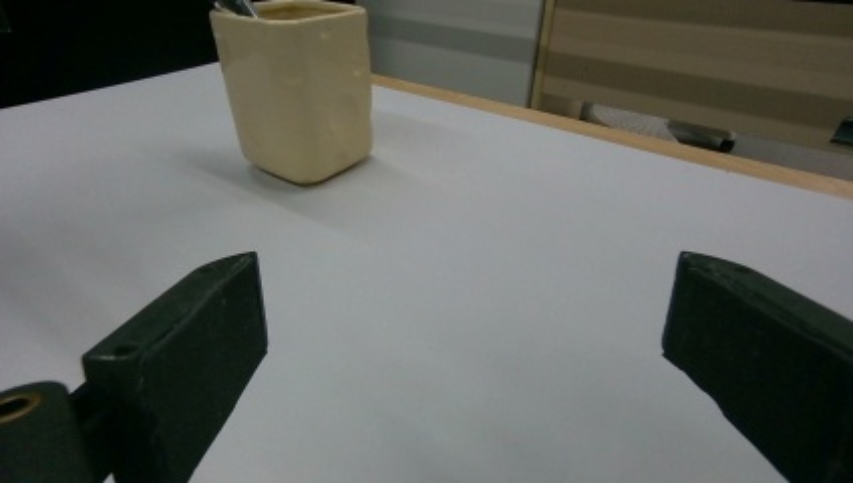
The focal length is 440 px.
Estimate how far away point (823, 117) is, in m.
1.085
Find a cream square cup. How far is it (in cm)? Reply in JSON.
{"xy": [294, 53], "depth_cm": 25.8}
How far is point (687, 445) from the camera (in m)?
0.160
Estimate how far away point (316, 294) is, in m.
0.223
